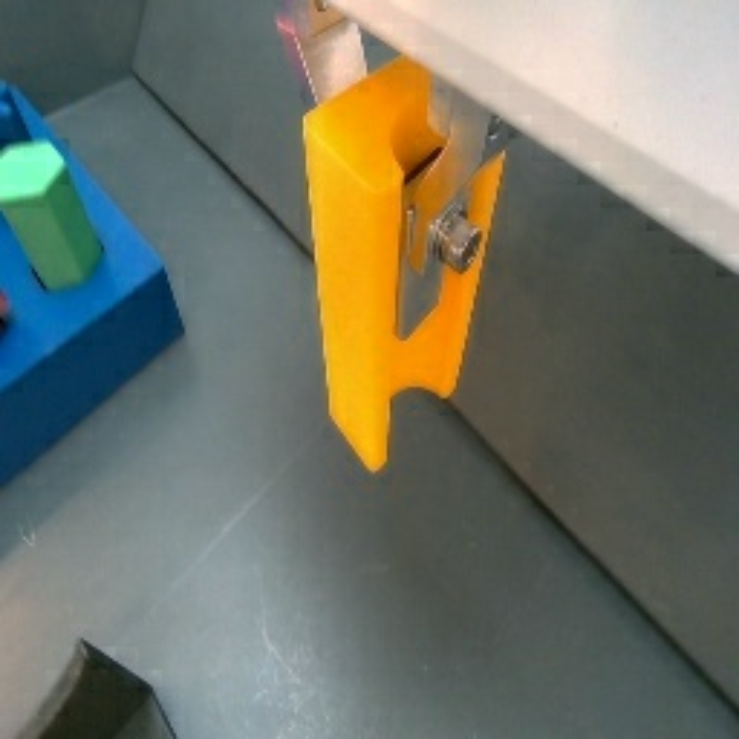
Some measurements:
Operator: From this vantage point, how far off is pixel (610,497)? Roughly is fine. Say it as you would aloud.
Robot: Twenty-five centimetres
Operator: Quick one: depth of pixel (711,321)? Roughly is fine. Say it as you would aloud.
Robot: Twenty-three centimetres
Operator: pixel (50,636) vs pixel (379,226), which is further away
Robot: Pixel (50,636)
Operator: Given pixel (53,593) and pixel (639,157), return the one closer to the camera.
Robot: Pixel (639,157)
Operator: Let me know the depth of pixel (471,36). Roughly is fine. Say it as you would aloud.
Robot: Seven centimetres
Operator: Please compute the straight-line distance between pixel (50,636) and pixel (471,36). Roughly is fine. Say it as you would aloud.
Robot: Twenty-eight centimetres
